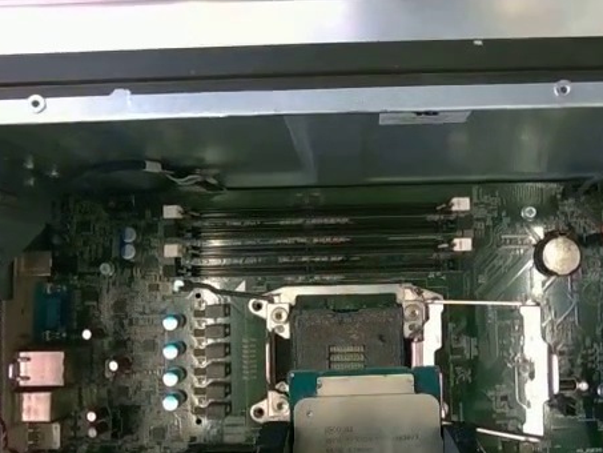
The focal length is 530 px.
(1) How far from the camera would you say the spot at column 553, row 224 is?
A: 10.7 inches
B: 6.5 inches
Solution: A: 10.7 inches
(2) How far from the camera would you say the spot at column 332, row 13 is?
A: 25.2 inches
B: 6.1 inches
C: 12.4 inches
Solution: C: 12.4 inches
(3) How far from the camera would you say the spot at column 425, row 252 is?
A: 10.8 inches
B: 18.4 inches
C: 6.4 inches
Solution: A: 10.8 inches
(4) How far from the camera would you say the spot at column 129, row 165 is?
A: 9.4 inches
B: 29.6 inches
C: 16.7 inches
Solution: A: 9.4 inches
(5) How far from the camera would you say the spot at column 396, row 3 is?
A: 12.3 inches
B: 6.3 inches
Solution: A: 12.3 inches
(6) How far from the camera would you say the spot at column 304, row 444 is?
A: 3.8 inches
B: 5.9 inches
Solution: B: 5.9 inches
